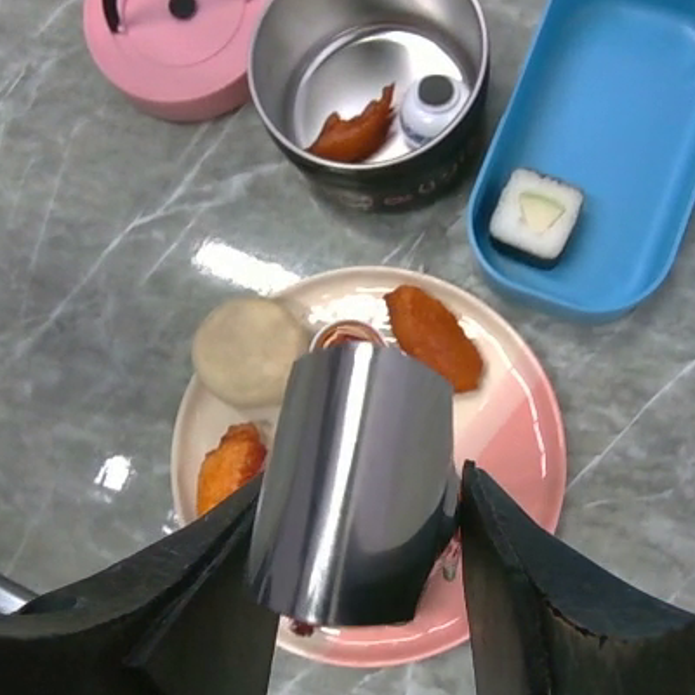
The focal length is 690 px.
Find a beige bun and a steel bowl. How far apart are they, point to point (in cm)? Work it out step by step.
Beige bun: at (249, 351), depth ≈ 34.0 cm
Steel bowl: at (370, 91), depth ≈ 38.6 cm
Offset across the image ≈ 16.2 cm
Depth offset = 38.6 − 34.0 = 4.6 cm
Straight-line distance = √(offset across the image² + depth offset²) = √(16.2² + 4.6²) = 16.8 cm
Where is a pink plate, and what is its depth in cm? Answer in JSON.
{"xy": [525, 457], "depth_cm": 35.4}
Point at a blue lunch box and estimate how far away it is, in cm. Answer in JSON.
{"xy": [629, 108], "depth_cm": 37.0}
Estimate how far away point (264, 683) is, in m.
0.121
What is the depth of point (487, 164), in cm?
33.4
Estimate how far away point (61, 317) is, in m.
0.403
